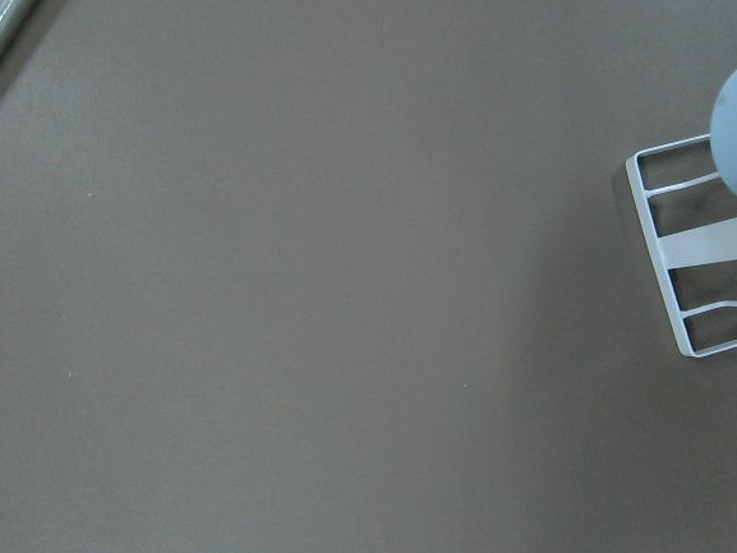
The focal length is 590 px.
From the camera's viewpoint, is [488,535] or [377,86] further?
[377,86]

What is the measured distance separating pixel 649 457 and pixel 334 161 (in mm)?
278

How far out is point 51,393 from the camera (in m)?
0.391

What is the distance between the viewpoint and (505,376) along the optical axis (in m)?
0.381

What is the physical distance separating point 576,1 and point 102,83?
324 mm

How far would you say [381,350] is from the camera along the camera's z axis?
384 millimetres

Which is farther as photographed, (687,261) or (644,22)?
(644,22)

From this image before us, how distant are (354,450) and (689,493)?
0.698 ft

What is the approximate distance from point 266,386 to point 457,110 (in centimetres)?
22.1

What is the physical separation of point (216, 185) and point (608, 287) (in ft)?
0.871

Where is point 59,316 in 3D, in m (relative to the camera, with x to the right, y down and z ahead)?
(-0.205, 0.026, 0.395)

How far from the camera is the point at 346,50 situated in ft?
1.310

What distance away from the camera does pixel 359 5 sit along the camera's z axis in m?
0.401

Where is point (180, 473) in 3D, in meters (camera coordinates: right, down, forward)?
(-0.121, 0.127, 0.382)

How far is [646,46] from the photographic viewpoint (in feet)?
1.288

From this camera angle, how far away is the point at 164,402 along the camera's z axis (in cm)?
38.7

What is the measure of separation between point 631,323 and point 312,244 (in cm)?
21.3

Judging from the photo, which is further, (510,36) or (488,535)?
(510,36)

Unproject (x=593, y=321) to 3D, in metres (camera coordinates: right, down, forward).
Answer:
(0.145, 0.029, 0.381)

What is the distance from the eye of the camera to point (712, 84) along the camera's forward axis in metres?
0.390

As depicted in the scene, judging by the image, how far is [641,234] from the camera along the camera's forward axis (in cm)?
38.5
